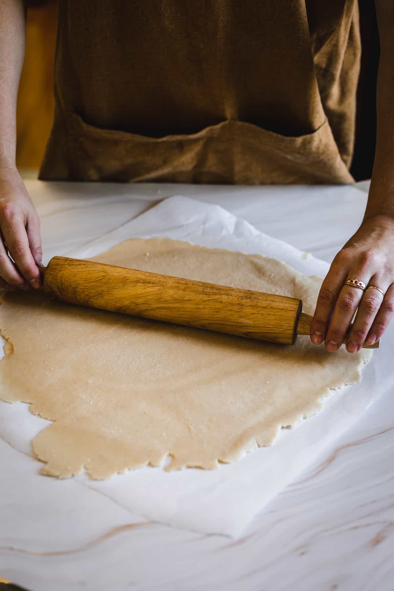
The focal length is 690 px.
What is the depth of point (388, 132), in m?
0.770
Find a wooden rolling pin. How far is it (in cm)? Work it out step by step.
Location: (175, 299)
Edges: (43, 275), (376, 344)
Apparent span = sqrt((376 - 43)^2 + (344 - 275)^2) = 340 px
Physical span ≈ 35.3 cm
Depth = focal length * physical span / apparent span = 690 * 35.3 / 340 = 71.6 cm
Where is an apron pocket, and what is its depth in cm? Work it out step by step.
Location: (193, 156)
Edges: (47, 152), (344, 164)
Apparent span = sqrt((344 - 47)^2 + (164 - 152)^2) = 297 px
Physical span ≈ 41.7 cm
Depth = focal length * physical span / apparent span = 690 * 41.7 / 297 = 96.9 cm
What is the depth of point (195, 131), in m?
0.948
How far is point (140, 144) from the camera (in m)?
0.955
